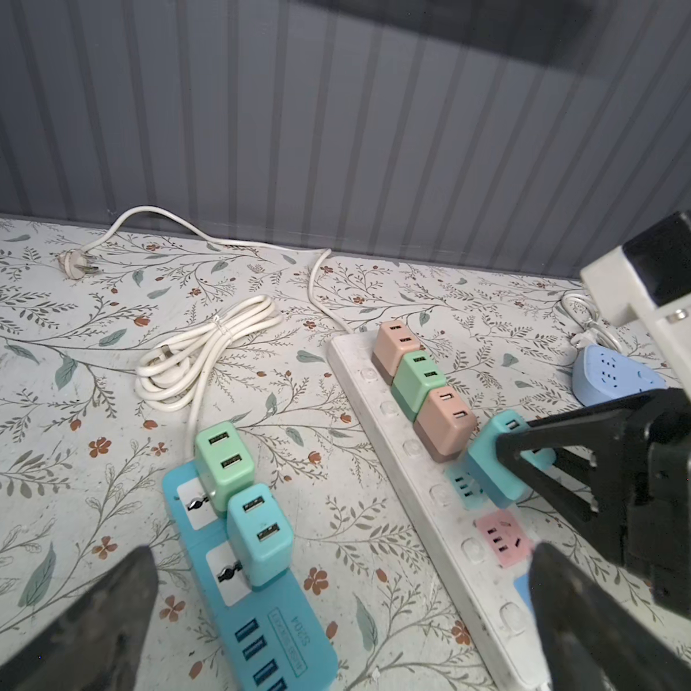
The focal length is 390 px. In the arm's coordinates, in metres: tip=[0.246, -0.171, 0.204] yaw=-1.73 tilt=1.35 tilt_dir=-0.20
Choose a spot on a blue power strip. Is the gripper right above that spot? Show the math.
Blue power strip: at (267, 634)
Going straight down, the gripper lands: below the picture
Error right in the picture ≈ -0.010 m
Error up in the picture ≈ 0.033 m
Picture right, in the arm's axes = (cos(yaw), sin(yaw)) = (cos(-1.73), sin(-1.73)) = (-0.159, -0.987)
Picture up, in the arm's axes = (-sin(yaw), cos(yaw)) = (0.987, -0.159)
Move = error right × picture right + error up × picture up = -0.010 × (-0.159, -0.987) + 0.033 × (0.987, -0.159) = (0.034, 0.005) m
Target = tip + move = (0.246, -0.171) + (0.034, 0.005) = (0.280, -0.166) m
Length of the move = √(0.034² + 0.005²) = 0.034 m
Lined up (within 0.02 m)? 0.034 ≥ 0.02, so no
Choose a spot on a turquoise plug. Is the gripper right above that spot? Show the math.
Turquoise plug: at (261, 533)
Going straight down, the gripper lands: below the picture
Error right in the picture ≈ -0.021 m
Error up in the picture ≈ 0.064 m
Picture right, in the arm's axes = (cos(yaw), sin(yaw)) = (cos(-1.73), sin(-1.73)) = (-0.159, -0.987)
Picture up, in the arm's axes = (-sin(yaw), cos(yaw)) = (0.987, -0.159)
Move = error right × picture right + error up × picture up = -0.021 × (-0.159, -0.987) + 0.064 × (0.987, -0.159) = (0.067, 0.011) m
Target = tip + move = (0.246, -0.171) + (0.067, 0.011) = (0.313, -0.160) m
Length of the move = √(0.067² + 0.011²) = 0.068 m
Lined up (within 0.02 m)? 0.068 ≥ 0.02, so no
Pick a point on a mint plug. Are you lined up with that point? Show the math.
Mint plug: at (222, 464)
Going straight down, the gripper lands: below the picture
Error right in the picture ≈ -0.051 m
Error up in the picture ≈ 0.101 m
Picture right, in the arm's axes = (cos(yaw), sin(yaw)) = (cos(-1.73), sin(-1.73)) = (-0.159, -0.987)
Picture up, in the arm's axes = (-sin(yaw), cos(yaw)) = (0.987, -0.159)
Move = error right × picture right + error up × picture up = -0.051 × (-0.159, -0.987) + 0.101 × (0.987, -0.159) = (0.108, 0.034) m
Target = tip + move = (0.246, -0.171) + (0.108, 0.034) = (0.354, -0.137) m
Length of the move = √(0.108² + 0.034²) = 0.113 m
Lined up (within 0.02 m)? 0.113 ≥ 0.02, so no
